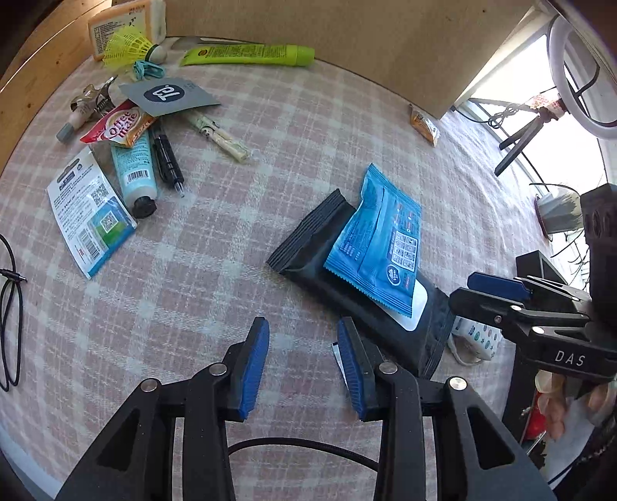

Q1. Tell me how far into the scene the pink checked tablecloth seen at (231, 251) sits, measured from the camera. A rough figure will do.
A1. around 0.17 m

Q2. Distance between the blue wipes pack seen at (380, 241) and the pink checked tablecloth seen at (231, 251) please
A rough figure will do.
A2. around 0.11 m

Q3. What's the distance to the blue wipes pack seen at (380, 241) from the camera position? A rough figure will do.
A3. around 0.18 m

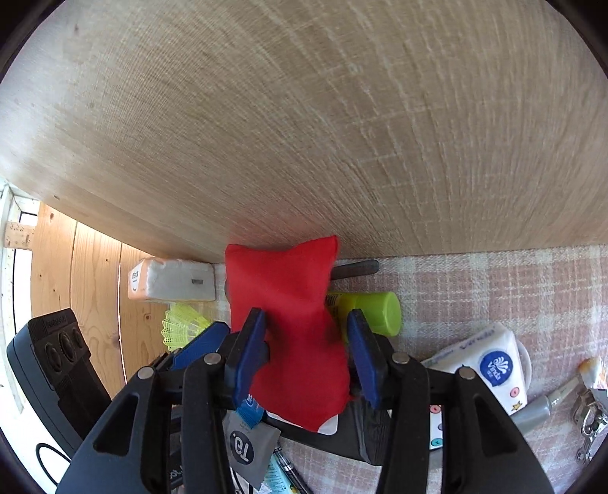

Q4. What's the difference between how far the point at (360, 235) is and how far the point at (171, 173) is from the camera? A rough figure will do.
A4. around 0.04 m

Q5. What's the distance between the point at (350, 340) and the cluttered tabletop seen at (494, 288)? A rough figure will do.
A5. around 0.10 m

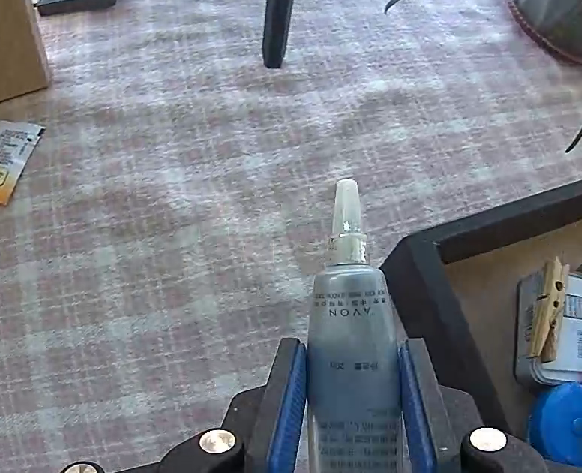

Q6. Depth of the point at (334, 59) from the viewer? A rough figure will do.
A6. around 0.33 m

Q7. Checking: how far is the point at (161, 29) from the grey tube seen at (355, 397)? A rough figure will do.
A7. around 0.31 m

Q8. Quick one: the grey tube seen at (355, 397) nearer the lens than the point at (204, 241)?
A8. yes

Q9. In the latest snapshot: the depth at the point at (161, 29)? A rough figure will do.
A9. around 0.32 m

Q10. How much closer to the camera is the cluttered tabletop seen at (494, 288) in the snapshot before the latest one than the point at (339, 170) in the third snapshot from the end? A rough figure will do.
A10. 0.10 m

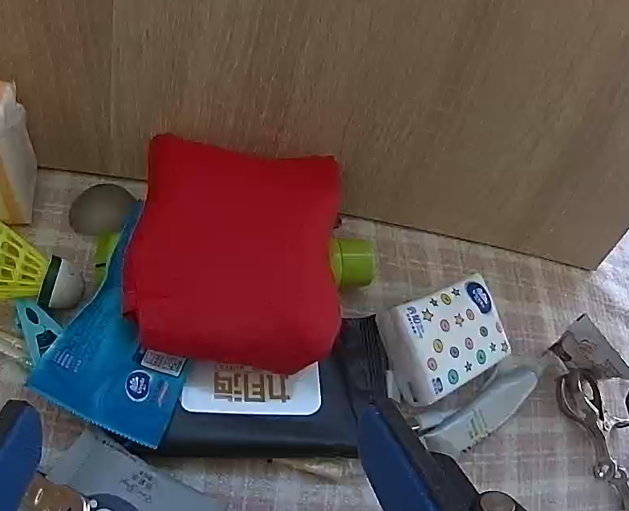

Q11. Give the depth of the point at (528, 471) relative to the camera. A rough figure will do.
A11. around 0.30 m

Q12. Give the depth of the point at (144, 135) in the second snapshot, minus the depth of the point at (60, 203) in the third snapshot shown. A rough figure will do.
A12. -0.19 m

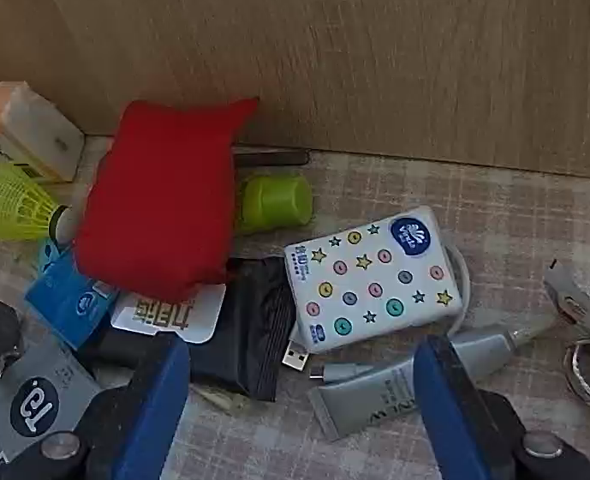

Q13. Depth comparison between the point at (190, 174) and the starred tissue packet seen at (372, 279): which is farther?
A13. the point at (190, 174)

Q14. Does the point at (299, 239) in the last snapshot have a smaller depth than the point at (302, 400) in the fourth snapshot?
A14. no

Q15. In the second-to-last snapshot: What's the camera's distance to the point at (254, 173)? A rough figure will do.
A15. around 0.27 m

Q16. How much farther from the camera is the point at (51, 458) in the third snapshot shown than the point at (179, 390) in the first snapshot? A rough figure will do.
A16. 0.14 m

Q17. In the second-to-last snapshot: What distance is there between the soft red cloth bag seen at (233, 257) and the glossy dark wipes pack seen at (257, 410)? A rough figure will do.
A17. around 0.08 m

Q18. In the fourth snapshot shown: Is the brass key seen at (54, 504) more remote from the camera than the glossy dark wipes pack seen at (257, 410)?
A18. no

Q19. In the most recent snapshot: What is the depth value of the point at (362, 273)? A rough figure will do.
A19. around 0.26 m

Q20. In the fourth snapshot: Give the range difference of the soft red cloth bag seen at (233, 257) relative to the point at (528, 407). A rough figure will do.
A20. around -0.08 m

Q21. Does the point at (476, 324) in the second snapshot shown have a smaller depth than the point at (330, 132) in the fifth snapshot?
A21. yes

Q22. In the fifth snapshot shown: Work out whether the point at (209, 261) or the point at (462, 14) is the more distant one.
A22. the point at (209, 261)

